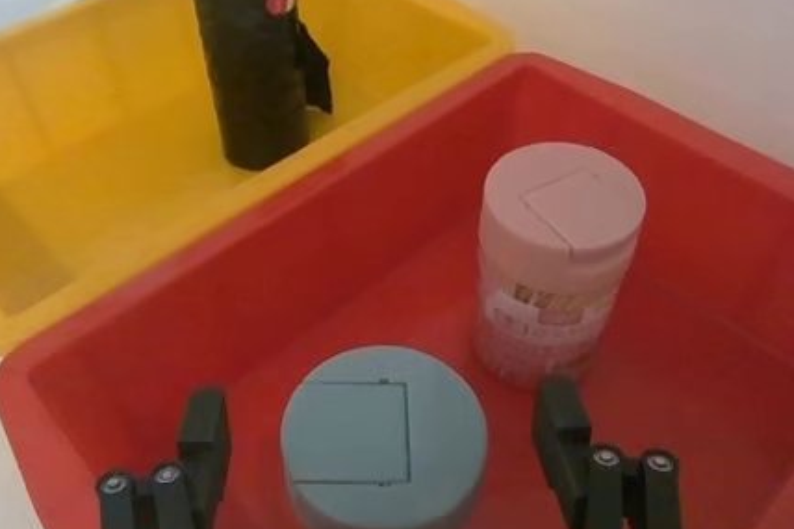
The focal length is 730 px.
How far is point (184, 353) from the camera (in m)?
0.24
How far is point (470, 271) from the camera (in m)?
0.31
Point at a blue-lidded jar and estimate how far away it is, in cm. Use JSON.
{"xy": [383, 442], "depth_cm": 16.8}
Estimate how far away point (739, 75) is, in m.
0.32
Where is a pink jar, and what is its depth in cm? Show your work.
Position in the image: (555, 258)
Opposite edges: (478, 253), (625, 273)
Size in pixels = √((625 − 478)² + (273 − 253)²) = 148 px
Actual size ≈ 4.5 cm
Depth = focal length × actual size ÷ size in pixels = 730 × 4.5 ÷ 148 = 22.2 cm
